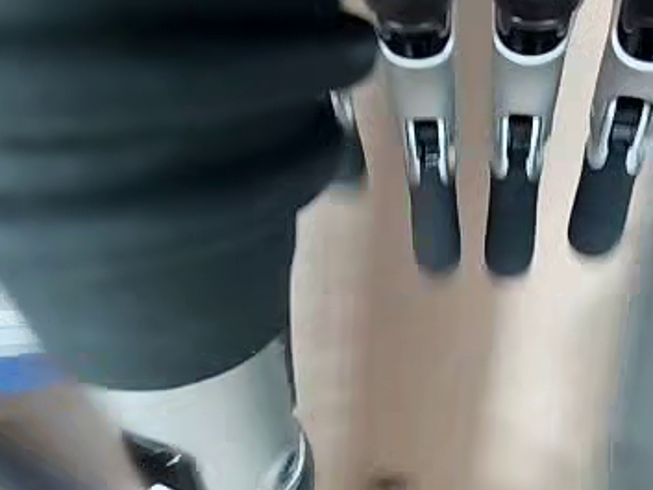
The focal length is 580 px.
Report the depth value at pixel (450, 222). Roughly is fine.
The camera is 16 cm from pixel (450, 222).

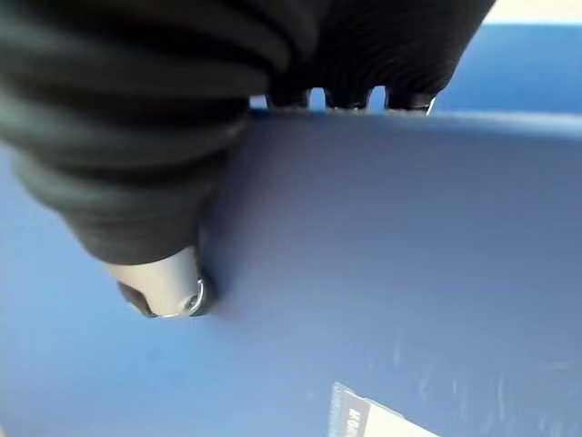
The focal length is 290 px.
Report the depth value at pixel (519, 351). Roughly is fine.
The camera is 6 cm from pixel (519, 351).

